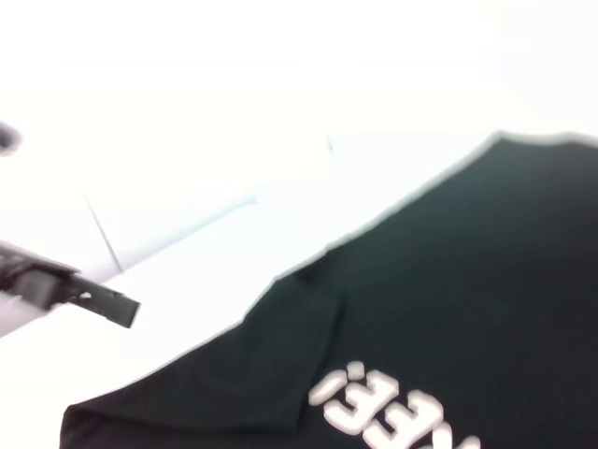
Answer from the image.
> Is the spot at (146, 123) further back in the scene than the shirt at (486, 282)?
yes
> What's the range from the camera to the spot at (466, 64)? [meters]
about 1.105 m
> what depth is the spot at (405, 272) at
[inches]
about 22.5 in
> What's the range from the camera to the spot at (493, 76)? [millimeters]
about 1120 mm
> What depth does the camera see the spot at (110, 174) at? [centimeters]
about 80.2 cm
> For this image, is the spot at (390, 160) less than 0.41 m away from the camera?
no
